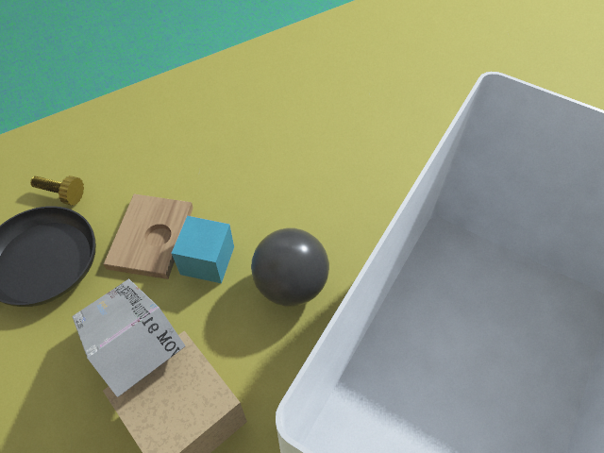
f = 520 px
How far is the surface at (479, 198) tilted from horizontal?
90 deg
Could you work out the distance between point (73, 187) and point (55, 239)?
1.8 inches
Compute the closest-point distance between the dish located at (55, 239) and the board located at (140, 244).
0.3 inches
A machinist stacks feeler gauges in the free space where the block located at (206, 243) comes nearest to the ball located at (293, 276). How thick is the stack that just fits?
1.0 inches
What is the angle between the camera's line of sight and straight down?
33 deg
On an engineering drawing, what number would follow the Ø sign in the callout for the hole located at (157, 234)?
0.8 inches
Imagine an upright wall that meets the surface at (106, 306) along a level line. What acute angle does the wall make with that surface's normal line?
44 deg
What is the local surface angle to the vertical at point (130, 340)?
44 deg
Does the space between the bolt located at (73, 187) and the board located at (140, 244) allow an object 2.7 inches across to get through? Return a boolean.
false
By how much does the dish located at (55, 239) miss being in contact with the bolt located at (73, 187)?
0.3 inches
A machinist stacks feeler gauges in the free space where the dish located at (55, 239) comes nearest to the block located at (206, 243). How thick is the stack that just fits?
2.5 inches
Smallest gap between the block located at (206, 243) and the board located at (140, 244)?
0.3 inches
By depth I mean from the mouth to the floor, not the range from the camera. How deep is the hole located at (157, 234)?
0.3 inches
